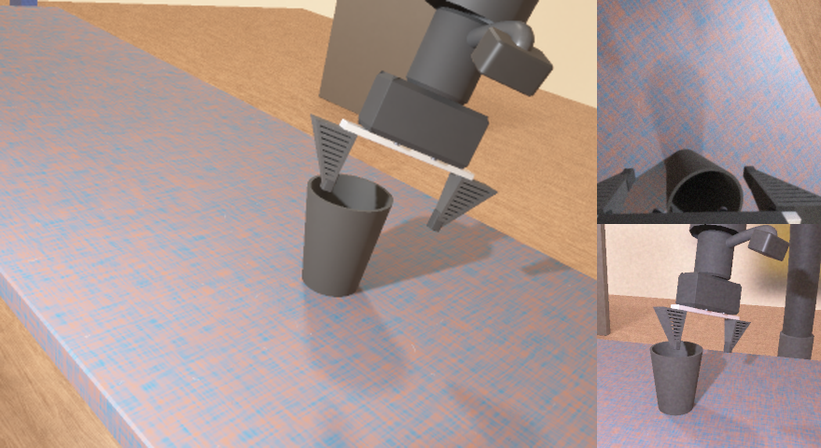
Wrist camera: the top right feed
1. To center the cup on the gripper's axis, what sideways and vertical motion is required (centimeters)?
1.7 centimeters right, then 7.0 centimeters down.
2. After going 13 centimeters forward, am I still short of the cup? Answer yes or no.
No.
